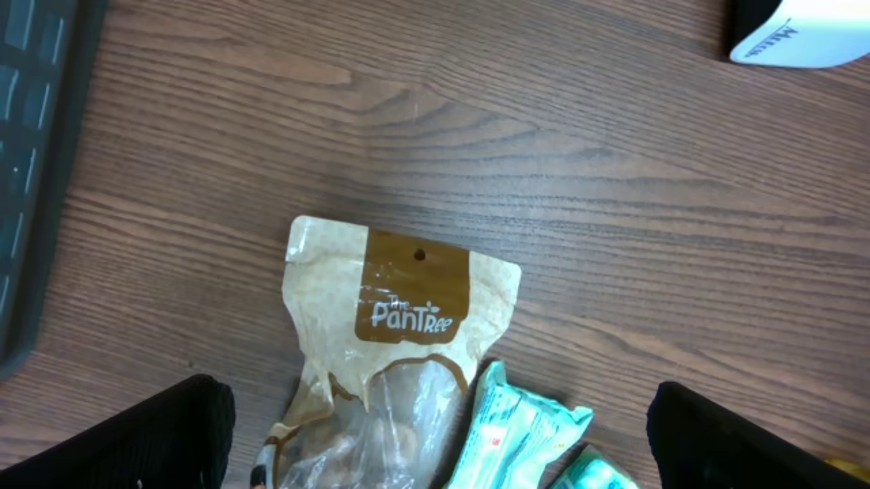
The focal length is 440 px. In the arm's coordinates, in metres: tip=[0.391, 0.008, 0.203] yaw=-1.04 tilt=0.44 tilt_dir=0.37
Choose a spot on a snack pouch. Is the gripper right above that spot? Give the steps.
Snack pouch: at (403, 306)
Where the gripper would land: (414, 299)
Error right in the image ≈ -0.006 m
Error up in the image ≈ -0.003 m
Image right, in the arm's axes = (cos(yaw), sin(yaw)) = (cos(-1.04), sin(-1.04)) = (0.506, -0.862)
Image up, in the arm's axes = (-sin(yaw), cos(yaw)) = (0.862, 0.506)
Move = error right × image right + error up × image up = -0.006 × (0.506, -0.862) + (-0.003) × (0.862, 0.506) = (-0.006, 0.004) m
Target = tip + move = (0.391, 0.008) + (-0.006, 0.004) = (0.385, 0.012) m
Distance to move = √((-0.006)² + 0.004²) = 0.007 m
Lined up (within 0.02 m)? 0.007 < 0.02, so yes
